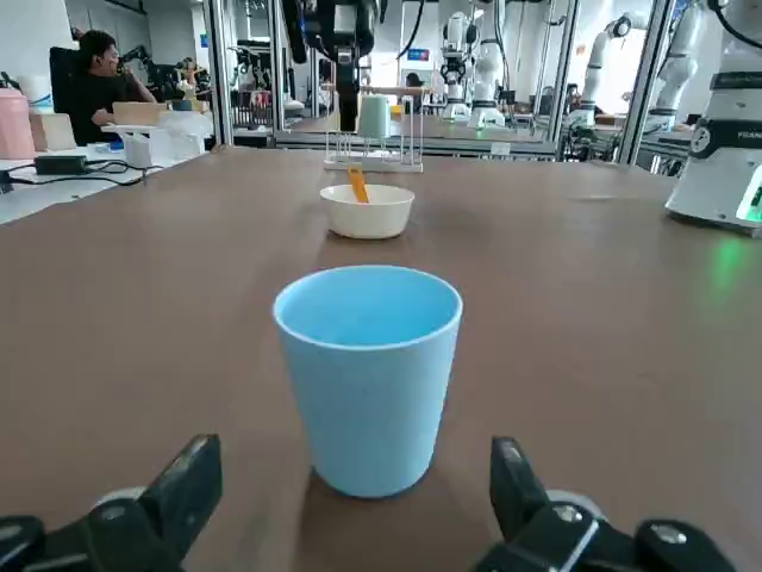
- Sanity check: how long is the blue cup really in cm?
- Approximately 10.4 centimeters
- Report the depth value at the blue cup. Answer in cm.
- Approximately 23.0 centimeters
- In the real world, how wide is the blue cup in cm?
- Approximately 6.2 centimeters
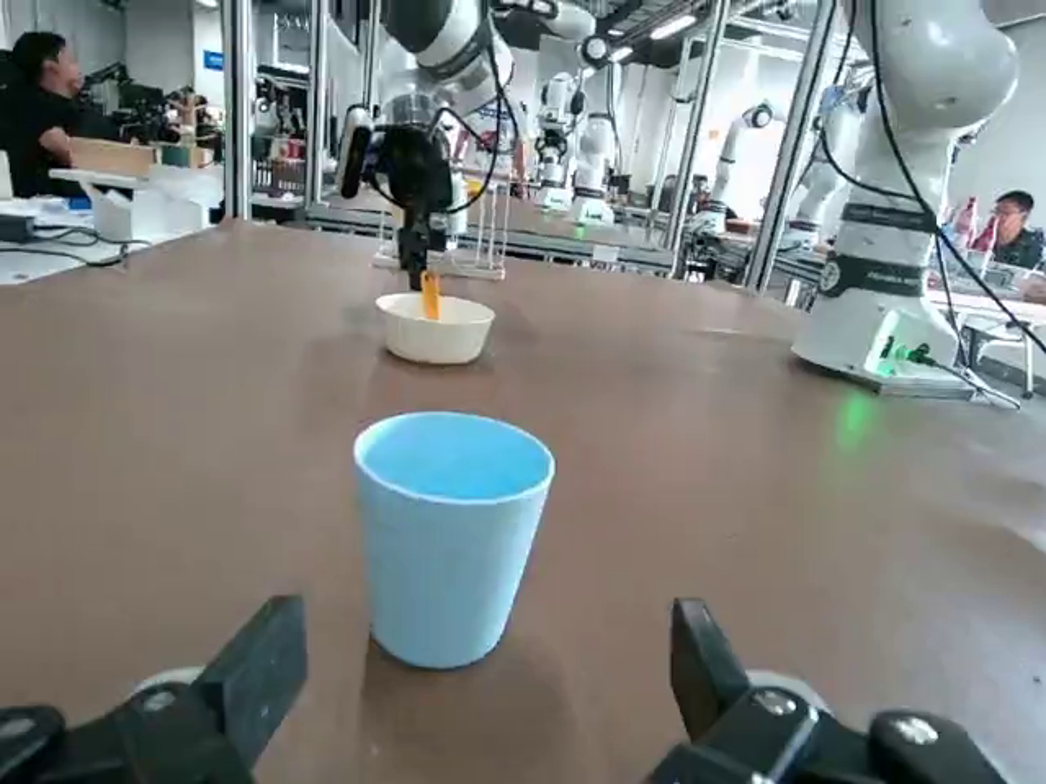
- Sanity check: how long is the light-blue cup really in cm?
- Approximately 10.4 centimeters
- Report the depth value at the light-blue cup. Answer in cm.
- Approximately 22.5 centimeters
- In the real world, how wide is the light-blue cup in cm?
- Approximately 6.2 centimeters
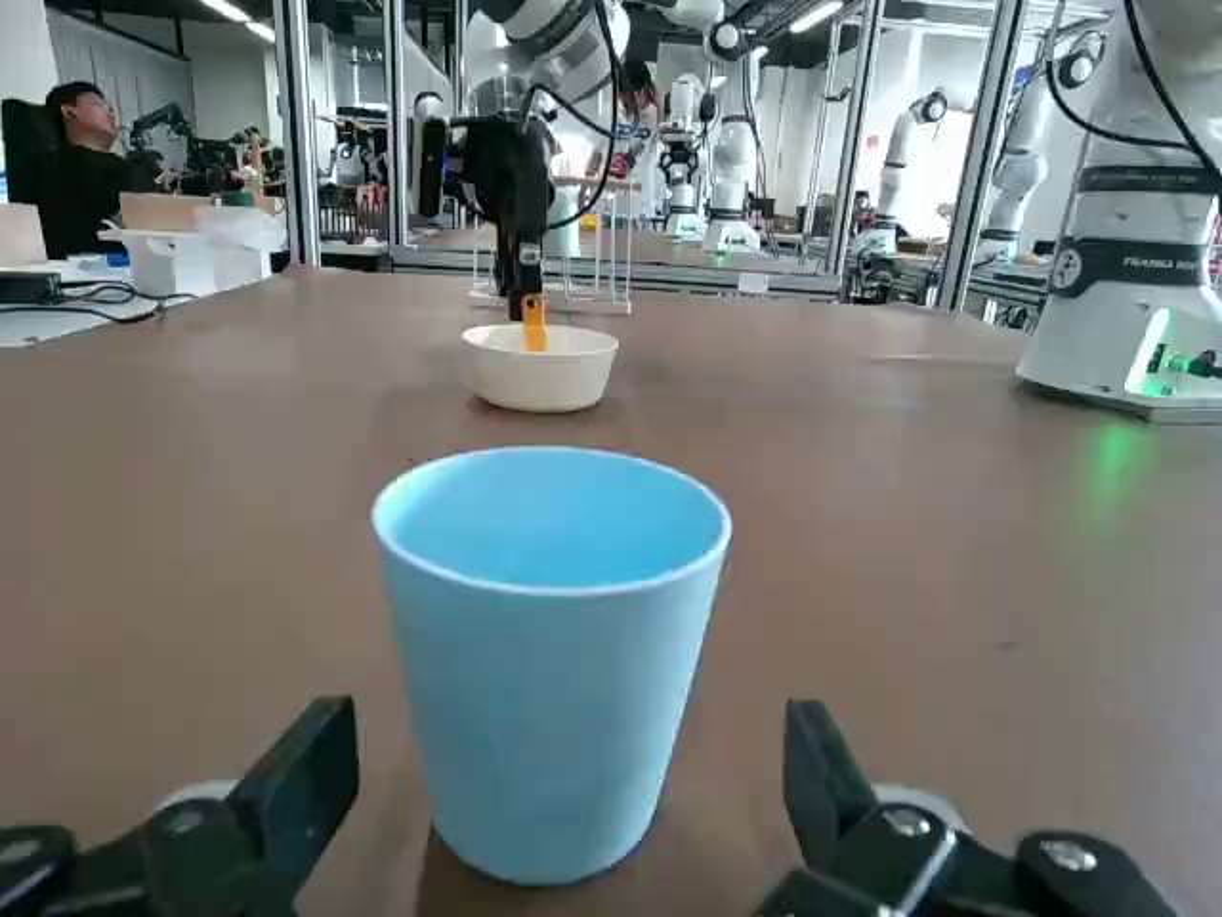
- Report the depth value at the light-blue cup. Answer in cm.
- Approximately 19.9 centimeters
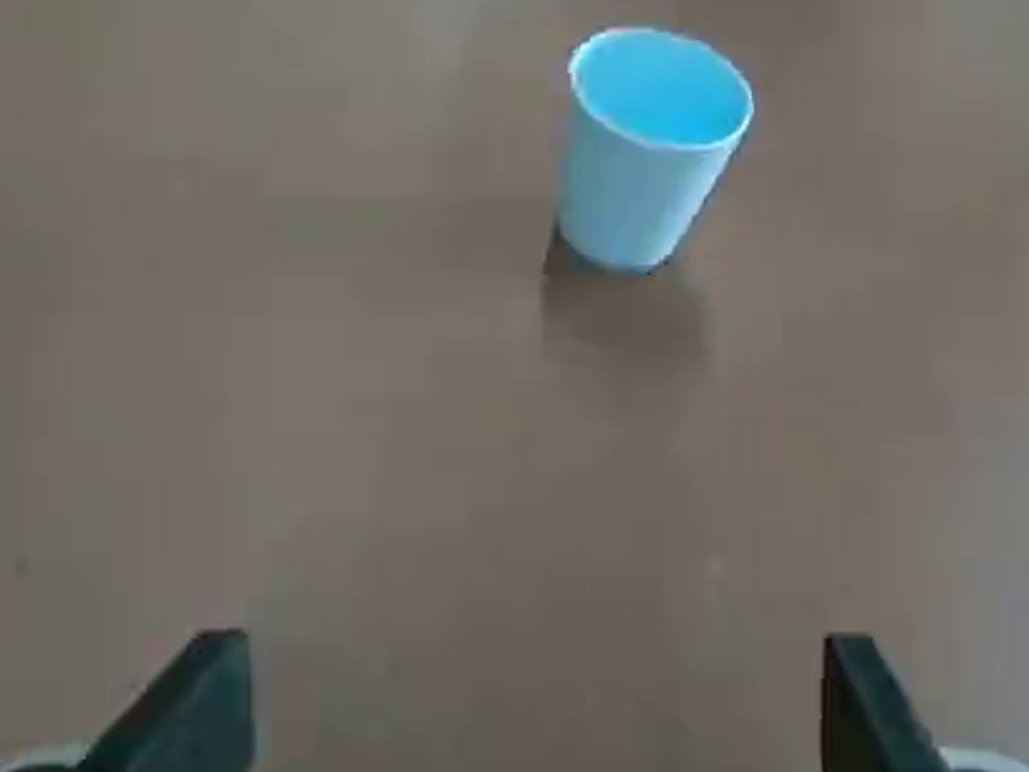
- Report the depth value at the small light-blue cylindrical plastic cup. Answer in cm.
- Approximately 43.8 centimeters
